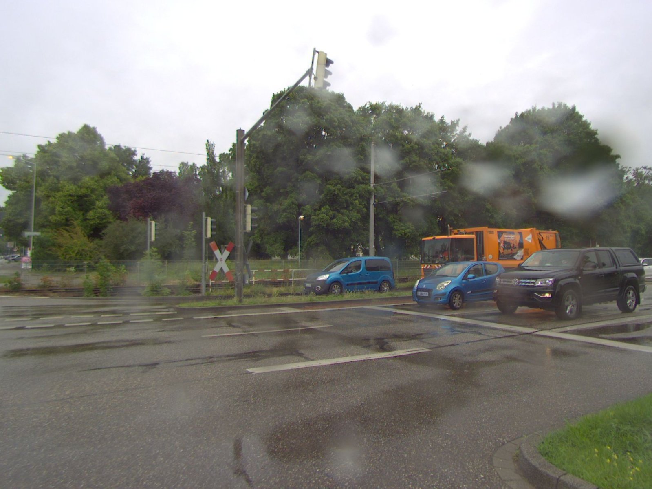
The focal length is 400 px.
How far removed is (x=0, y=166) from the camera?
44374 mm

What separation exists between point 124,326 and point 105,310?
13.2m

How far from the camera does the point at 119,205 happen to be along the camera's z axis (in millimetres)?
36884

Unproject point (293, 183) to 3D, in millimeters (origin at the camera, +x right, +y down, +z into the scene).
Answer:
(-2918, -5228, 36107)

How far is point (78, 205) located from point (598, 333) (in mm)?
52195

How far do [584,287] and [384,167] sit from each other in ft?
115

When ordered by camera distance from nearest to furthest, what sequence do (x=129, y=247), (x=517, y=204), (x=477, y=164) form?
1. (x=129, y=247)
2. (x=477, y=164)
3. (x=517, y=204)

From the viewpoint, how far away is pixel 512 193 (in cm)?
4817

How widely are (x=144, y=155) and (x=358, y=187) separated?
46245 millimetres

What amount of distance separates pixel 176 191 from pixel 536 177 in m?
43.4

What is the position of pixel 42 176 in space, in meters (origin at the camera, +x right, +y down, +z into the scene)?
(-31.85, -7.38, 45.53)

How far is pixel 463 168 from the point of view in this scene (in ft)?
133

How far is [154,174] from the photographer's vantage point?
1598 inches

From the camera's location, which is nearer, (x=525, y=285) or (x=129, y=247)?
(x=525, y=285)

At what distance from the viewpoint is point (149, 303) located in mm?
16498

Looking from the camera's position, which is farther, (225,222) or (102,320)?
(225,222)

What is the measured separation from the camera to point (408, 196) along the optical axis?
123 ft

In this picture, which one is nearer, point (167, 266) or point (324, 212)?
point (167, 266)

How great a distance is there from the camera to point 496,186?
4276 centimetres

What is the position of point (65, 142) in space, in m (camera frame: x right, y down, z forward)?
(-29.58, -11.21, 45.97)

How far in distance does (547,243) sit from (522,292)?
16442mm

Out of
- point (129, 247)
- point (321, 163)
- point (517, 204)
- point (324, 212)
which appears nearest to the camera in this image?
point (129, 247)

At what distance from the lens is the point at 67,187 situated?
4402cm
